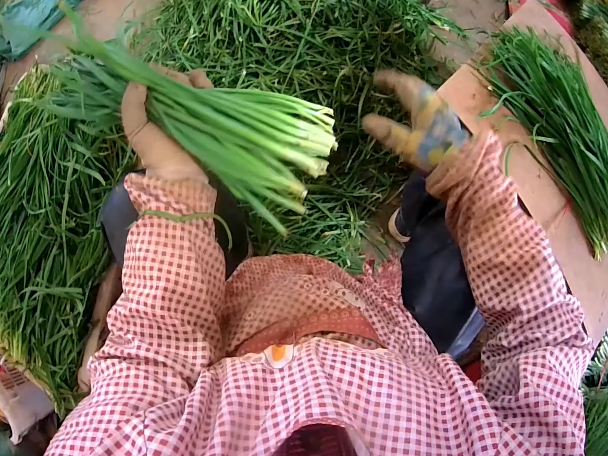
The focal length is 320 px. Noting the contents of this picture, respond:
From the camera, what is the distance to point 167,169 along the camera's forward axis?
0.989 feet

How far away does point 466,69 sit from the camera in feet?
1.39

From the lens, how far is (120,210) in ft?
1.17

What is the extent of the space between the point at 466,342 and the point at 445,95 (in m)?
0.35

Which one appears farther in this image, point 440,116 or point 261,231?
point 261,231

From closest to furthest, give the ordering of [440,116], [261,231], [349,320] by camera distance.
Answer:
[440,116] < [349,320] < [261,231]

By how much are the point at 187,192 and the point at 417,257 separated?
1.025ft

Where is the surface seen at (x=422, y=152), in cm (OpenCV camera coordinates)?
(12.0, -7.2, 29.6)

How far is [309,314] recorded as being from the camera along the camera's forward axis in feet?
1.15

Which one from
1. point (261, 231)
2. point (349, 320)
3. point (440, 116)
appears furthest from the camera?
point (261, 231)

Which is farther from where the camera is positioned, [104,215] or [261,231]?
[261,231]

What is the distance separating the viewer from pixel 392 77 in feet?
1.06

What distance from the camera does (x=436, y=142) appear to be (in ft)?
0.94

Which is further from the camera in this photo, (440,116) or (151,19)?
(151,19)

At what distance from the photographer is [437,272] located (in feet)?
1.32

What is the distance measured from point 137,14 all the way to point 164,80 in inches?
39.29

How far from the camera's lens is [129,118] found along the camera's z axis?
27.4cm

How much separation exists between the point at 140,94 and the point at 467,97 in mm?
454

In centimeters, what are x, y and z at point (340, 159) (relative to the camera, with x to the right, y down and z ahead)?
(9.7, -17.3, 80.8)

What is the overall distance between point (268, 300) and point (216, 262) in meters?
0.07

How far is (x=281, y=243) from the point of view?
793 mm

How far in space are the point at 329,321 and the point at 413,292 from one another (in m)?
0.14

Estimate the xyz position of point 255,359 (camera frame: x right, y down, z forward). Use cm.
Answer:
(-3.9, 11.7, 26.4)
